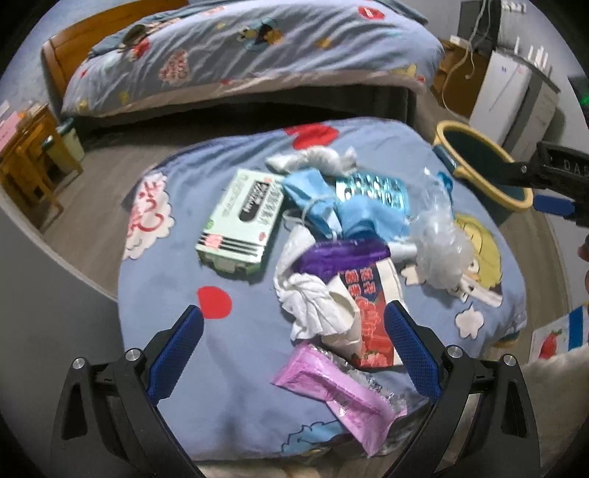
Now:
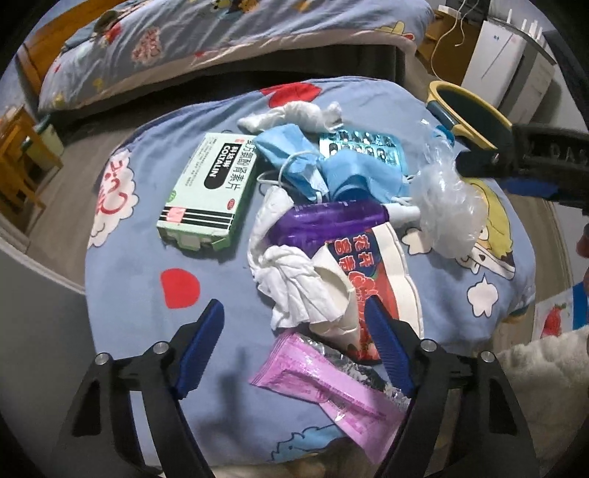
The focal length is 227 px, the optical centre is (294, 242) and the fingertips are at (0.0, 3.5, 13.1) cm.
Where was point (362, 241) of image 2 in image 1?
[367, 273]
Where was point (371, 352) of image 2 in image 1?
[370, 361]
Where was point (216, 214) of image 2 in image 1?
[249, 244]
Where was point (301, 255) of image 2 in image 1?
[319, 282]
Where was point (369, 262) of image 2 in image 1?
[372, 290]
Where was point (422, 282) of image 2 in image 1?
[415, 307]
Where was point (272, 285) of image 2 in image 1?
[295, 304]
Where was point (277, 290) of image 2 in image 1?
[298, 309]
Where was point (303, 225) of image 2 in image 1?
[321, 258]
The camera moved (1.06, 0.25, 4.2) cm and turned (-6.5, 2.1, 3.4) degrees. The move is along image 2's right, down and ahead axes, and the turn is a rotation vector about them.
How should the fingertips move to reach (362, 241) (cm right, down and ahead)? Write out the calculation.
In image 1: (367, 273)
Lens distortion: small
Corrected for the turn = (367, 273) rotated by (6.5, -2.1, -3.4) degrees = (358, 243)
Disparity in x = 358 - 362 = -4 px, too small to triangulate
Depth by eye ≈ 15.9 cm
Right of the camera = (x - centre x) * depth / focal length = (362 - 294) * 15.9 / 227 = 4.8 cm
Down from the camera = (y - centre y) * depth / focal length = (241 - 242) * 15.9 / 227 = -0.1 cm
Offset = (right, down, depth) - fingertips = (4.8, -0.1, 15.9) - (0.0, 3.5, 13.1) = (4.8, -3.6, 2.8) cm
Between the fingers? no
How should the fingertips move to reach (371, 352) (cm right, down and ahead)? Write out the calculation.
In image 1: (370, 361)
Lens distortion: too large to triangulate
Depth by eye ≈ 13.3 cm
Right of the camera ≈ 5.2 cm
Down from the camera ≈ 7.4 cm
Offset = (right, down, depth) - fingertips = (5.2, 7.4, 13.3) - (0.0, 3.5, 13.1) = (5.2, 3.9, 0.2) cm
Between the fingers? no
